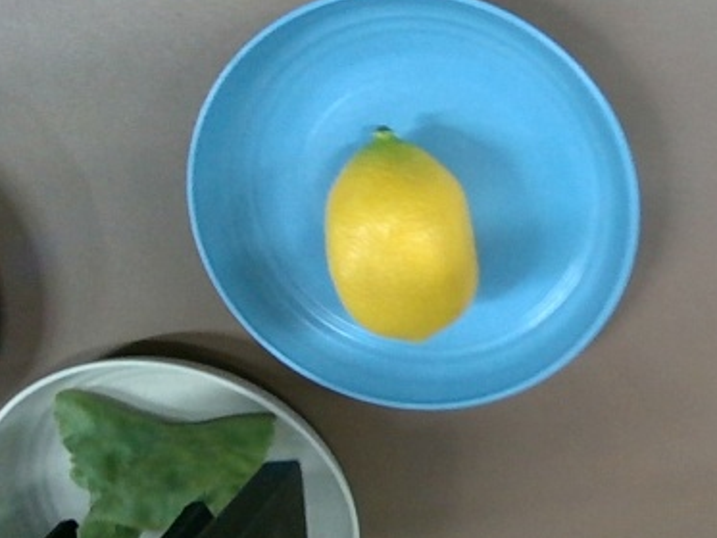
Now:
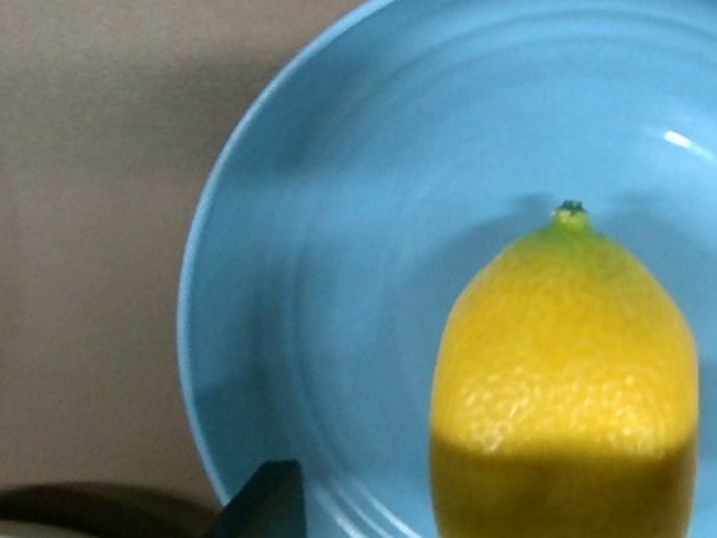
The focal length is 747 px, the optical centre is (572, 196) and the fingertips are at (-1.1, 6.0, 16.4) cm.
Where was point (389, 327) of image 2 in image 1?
[311, 214]
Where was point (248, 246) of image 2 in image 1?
[222, 182]
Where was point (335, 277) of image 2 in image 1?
[274, 190]
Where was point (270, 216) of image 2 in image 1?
[230, 162]
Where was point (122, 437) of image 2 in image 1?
[181, 306]
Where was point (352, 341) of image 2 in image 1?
[293, 226]
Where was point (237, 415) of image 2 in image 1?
[240, 280]
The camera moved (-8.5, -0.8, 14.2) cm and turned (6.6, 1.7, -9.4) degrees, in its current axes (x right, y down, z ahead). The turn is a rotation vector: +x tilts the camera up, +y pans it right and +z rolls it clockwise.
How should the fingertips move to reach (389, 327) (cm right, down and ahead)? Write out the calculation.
Same point in image 1: (311, 214)
Lens distortion: small
With the camera's turn undone = (311, 214) rotated by (-6.6, -1.7, 9.4) degrees = (278, 255)
Shift in x = 278 − 389 = -111 px
Pixels from centre = 278 − 572 = -294 px
Depth = (focal length × move right − pixels from centre × move ahead) / shift = (747 × (-8.5) − (-294) × 14.2) / (-111) = (-6349.5 − (-4174.8)) / (-111) = -2174.7 / (-111) = 19.6 cm
Right of the camera = (x − centre x) × depth / focal length = (389 − 572) × 19.6 / 747 = -4.8 cm
Down from the camera = (y − centre y) × depth / focal length = (327 − 196) × 19.6 / 747 = 3.4 cm
Offset = (right, down, depth) − fingertips = (-4.8, 3.4, 19.6) − (-1.1, 6.0, 16.4) = (-3.7, -2.6, 3.2) cm
Would closing now pinch that exact spot? no
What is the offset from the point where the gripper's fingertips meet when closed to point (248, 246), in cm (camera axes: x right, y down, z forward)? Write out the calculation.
Same point in image 1: (222, 182)
Lens distortion: small
With the camera's turn undone = (222, 182) rotated by (-6.6, -1.7, 9.4) degrees = (195, 208)
Shift in x = 195 − 248 = -53 px
Pixels from centre = 195 − 572 = -377 px
Depth = (focal length × move right − pixels from centre × move ahead) / shift = (747 × (-8.5) − (-377) × 14.2) / (-53) = (-6349.5 − (-5353.4)) / (-53) = -996.1 / (-53) = 18.8 cm
Right of the camera = (x − centre x) × depth / focal length = (248 − 572) × 18.8 / 747 = -8.2 cm
Down from the camera = (y − centre y) × depth / focal length = (246 − 196) × 18.8 / 747 = 1.3 cm
Offset = (right, down, depth) − fingertips = (-8.2, 1.3, 18.8) − (-1.1, 6.0, 16.4) = (-7.1, -4.7, 2.4) cm
Would closing now pinch that exact spot? no
